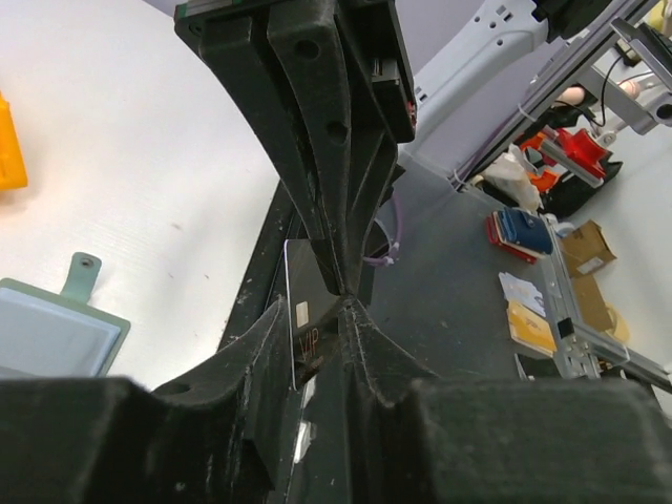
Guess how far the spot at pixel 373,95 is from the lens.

16.7 centimeters

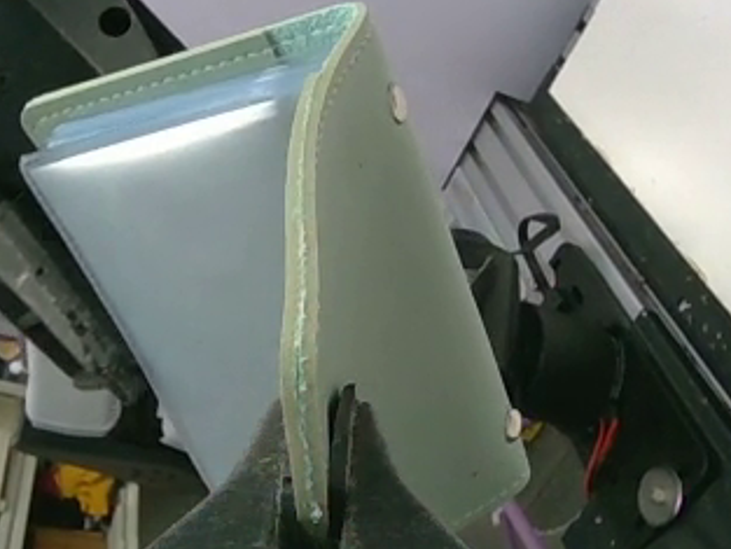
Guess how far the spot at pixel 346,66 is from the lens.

13.8 centimeters

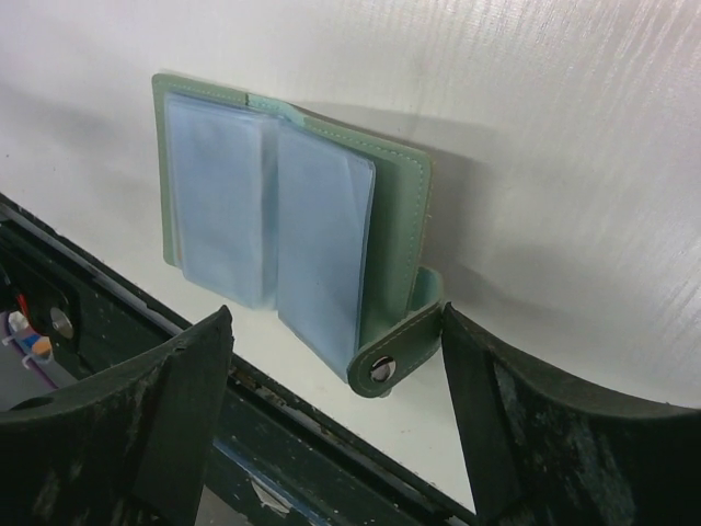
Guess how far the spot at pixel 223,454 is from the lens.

31.4 centimeters

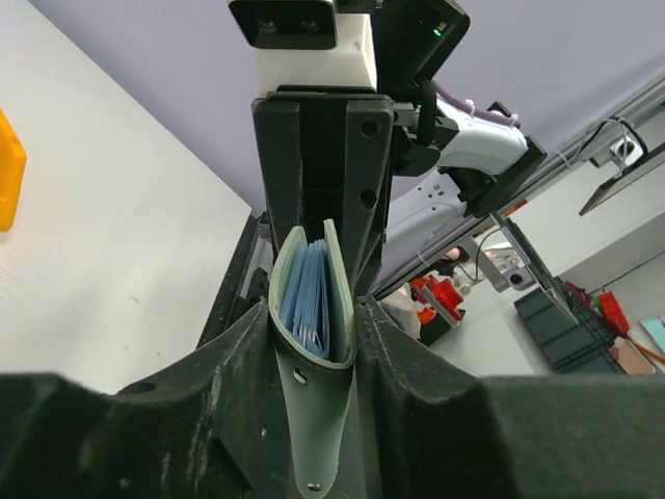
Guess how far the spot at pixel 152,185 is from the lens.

59.5 centimeters

